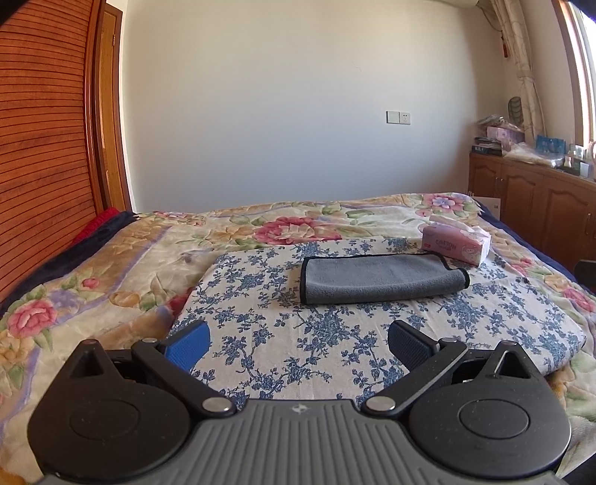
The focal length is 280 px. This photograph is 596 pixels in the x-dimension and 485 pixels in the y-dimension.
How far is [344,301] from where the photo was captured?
0.443 metres

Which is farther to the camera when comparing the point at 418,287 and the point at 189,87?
the point at 189,87

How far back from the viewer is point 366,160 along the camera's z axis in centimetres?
177.3

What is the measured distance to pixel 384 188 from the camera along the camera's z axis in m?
1.851

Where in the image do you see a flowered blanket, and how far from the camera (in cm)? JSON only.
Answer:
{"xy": [111, 261], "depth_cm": 62.4}

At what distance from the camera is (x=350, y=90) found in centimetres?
157.4

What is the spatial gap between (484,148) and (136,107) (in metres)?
2.508

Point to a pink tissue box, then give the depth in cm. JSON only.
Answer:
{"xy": [456, 242], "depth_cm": 56.2}

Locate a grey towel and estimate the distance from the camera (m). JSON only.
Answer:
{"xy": [382, 277], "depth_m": 0.509}

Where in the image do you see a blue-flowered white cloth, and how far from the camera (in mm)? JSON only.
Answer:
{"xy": [317, 336], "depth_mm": 376}

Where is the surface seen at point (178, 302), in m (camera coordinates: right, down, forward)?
(-0.245, 0.088, 0.512)

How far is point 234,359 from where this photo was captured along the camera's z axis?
0.338 metres

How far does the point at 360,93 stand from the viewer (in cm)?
158.2

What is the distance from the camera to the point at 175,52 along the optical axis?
139.3 cm

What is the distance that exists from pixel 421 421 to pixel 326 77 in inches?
75.94

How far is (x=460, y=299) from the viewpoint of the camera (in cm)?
42.9

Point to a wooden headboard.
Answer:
(41,149)

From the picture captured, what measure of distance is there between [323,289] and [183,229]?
26.13 inches

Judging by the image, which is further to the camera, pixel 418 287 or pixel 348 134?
pixel 348 134

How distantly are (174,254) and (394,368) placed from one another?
653 mm

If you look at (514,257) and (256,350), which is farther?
(514,257)

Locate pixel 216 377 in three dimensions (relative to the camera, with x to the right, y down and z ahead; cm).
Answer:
(-10.3, 14.4, 30.5)
